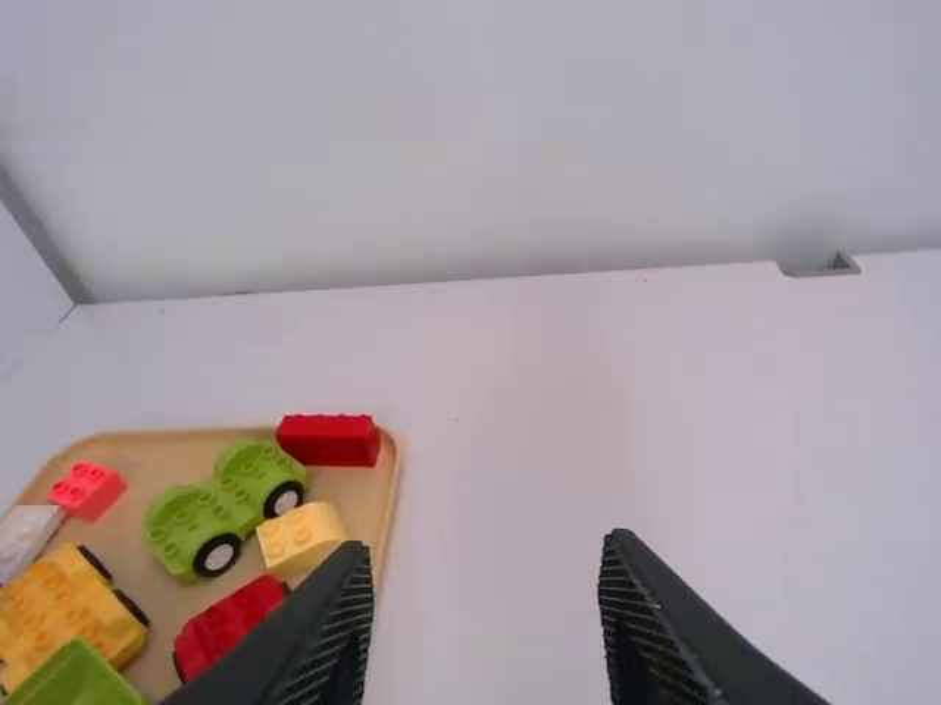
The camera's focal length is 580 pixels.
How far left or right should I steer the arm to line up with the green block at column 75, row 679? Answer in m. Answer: Left 0.195 m
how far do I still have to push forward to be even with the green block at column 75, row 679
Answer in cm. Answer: About 10.7 cm
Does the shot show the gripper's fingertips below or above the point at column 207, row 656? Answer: Above
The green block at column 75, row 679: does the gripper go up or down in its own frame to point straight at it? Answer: Down
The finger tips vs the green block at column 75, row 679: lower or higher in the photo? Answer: Higher
